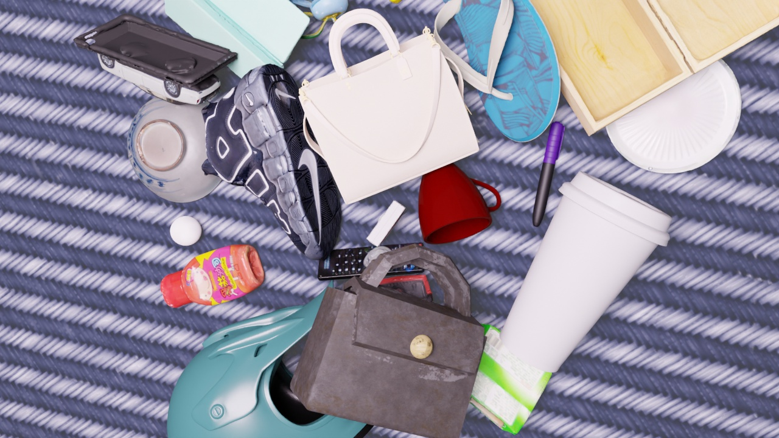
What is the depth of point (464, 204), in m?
0.652
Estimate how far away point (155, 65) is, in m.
0.682
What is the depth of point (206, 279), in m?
0.733
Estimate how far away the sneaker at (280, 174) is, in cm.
70.6
